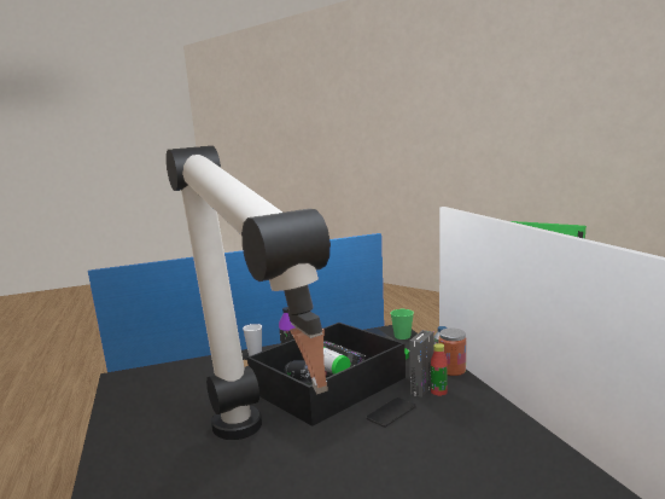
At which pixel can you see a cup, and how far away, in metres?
[254, 338], 1.889 metres

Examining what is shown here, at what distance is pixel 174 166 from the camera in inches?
52.40

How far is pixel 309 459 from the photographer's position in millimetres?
1291

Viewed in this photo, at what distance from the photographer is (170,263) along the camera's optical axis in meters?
2.08

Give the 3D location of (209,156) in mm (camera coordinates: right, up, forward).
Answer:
(-315, 236, 1363)

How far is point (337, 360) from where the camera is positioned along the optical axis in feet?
5.08

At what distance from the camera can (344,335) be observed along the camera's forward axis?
73.88 inches

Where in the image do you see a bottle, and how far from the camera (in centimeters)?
(438, 371), 156.7 centimeters

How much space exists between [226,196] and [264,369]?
68.7 cm

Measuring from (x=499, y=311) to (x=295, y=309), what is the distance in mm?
1142

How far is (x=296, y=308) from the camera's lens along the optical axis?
891 millimetres

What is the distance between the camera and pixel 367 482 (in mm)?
1197

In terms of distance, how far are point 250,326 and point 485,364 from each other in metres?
0.87

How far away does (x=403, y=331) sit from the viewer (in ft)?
6.58

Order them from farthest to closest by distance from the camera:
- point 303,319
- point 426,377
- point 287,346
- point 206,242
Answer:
point 287,346
point 426,377
point 206,242
point 303,319

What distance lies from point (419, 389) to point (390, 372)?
11.2 centimetres

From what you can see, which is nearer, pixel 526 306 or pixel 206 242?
pixel 206 242

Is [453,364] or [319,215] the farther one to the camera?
[453,364]

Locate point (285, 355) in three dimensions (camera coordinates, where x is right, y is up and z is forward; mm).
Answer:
(-155, -351, 1731)
